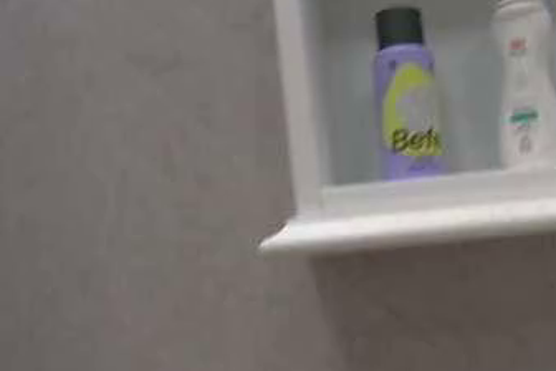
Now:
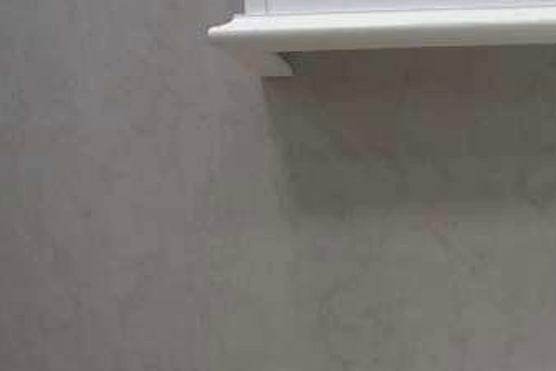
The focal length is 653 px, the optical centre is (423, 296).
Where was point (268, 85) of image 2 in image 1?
[319, 265]
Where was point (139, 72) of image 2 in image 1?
[176, 255]
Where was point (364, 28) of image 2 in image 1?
[436, 231]
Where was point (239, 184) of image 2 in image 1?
[291, 368]
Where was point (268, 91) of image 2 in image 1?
[319, 271]
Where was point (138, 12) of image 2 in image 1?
[171, 192]
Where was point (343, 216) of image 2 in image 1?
out of view
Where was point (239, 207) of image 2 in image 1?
out of view
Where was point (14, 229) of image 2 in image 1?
out of view
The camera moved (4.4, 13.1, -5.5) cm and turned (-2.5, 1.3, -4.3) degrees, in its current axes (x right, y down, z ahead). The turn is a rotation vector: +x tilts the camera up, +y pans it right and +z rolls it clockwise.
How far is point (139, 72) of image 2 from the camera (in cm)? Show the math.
In image 1: (176, 255)
Lens distortion: small
Without the rotation = (176, 255) rotated by (2.5, -1.3, 4.3) degrees = (163, 207)
Parallax in y = 207 - 72 = 135 px
Pixels from centre = 207 - 296 = -89 px
Depth = (focal length · move down - pixels from centre · move ahead) / parallax = (653 · 13.1 - (-89) · (-5.5)) / 135 = (8554.3 - 489.5) / 135 = 8064.8 / 135 = 59.7 cm
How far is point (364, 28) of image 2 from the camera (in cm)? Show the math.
In image 1: (436, 231)
Lens distortion: small
Without the rotation = (436, 231) rotated by (2.5, -1.3, 4.3) degrees = (427, 203)
Parallax in y = 203 - 28 = 175 px
Pixels from centre = 203 - 296 = -93 px
Depth = (focal length · move down - pixels from centre · move ahead) / parallax = (653 · 13.1 - (-93) · (-5.5)) / 175 = (8554.3 - 511.5) / 175 = 8042.8 / 175 = 46.0 cm
